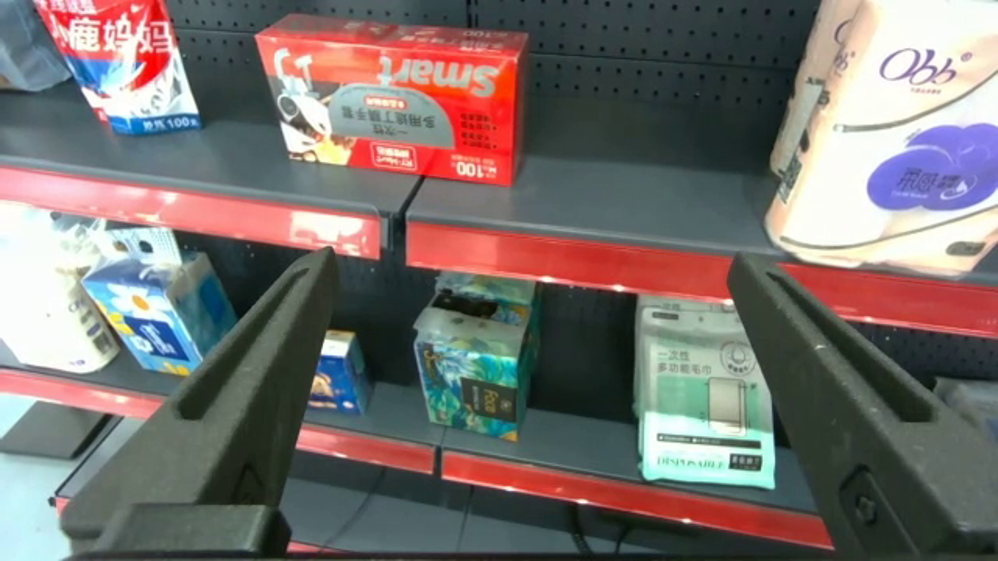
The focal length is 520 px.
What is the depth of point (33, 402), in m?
1.198
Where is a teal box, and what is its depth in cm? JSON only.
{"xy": [474, 351], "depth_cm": 60.5}
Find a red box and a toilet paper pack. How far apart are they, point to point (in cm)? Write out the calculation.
Red box: at (390, 78), depth ≈ 44.3 cm
Toilet paper pack: at (895, 141), depth ≈ 34.3 cm
Gap in the image plane ≈ 36.8 cm
Depth gap = 44.3 − 34.3 = 10.0 cm
Total distance = √(gap in the image plane² + depth gap²) = √(36.8² + 10.0²) = 38.1 cm
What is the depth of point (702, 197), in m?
0.481
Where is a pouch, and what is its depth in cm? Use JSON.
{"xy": [127, 63], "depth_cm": 51.2}
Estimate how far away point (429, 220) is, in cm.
44.7
